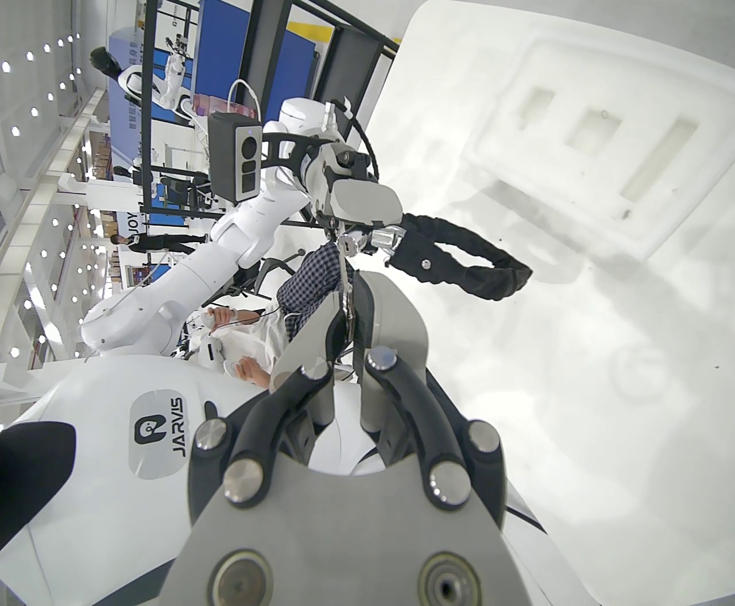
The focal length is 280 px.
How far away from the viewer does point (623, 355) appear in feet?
1.077

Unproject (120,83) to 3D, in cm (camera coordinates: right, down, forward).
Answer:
(-173.3, -154.4, 186.4)

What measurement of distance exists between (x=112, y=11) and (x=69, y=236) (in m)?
3.970

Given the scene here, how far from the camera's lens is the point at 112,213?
16.724 feet

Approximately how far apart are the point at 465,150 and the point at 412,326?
0.473 m

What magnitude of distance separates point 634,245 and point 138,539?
0.604m

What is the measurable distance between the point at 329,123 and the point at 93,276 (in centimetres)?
699.8

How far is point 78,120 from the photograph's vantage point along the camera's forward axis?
4524 millimetres

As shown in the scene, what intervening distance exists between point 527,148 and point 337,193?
34.7 centimetres

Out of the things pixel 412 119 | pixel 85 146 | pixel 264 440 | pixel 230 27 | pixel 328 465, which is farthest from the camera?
pixel 85 146

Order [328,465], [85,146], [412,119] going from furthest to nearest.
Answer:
1. [85,146]
2. [412,119]
3. [328,465]

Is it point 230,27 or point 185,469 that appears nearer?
point 185,469

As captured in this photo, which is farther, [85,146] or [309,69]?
[85,146]

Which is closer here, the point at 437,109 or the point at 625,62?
the point at 625,62

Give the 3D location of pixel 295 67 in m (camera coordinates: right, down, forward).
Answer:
(-0.328, -1.242, 1.455)

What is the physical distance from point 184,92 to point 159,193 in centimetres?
268.8

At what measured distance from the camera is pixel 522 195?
0.418 metres

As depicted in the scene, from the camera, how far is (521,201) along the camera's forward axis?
420mm

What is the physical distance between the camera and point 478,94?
1.489 feet

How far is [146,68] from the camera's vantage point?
68.2 cm

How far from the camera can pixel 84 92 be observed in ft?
15.203

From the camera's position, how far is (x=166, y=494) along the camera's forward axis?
26.3cm

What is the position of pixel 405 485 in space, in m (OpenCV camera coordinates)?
(0.010, 0.041, 0.055)
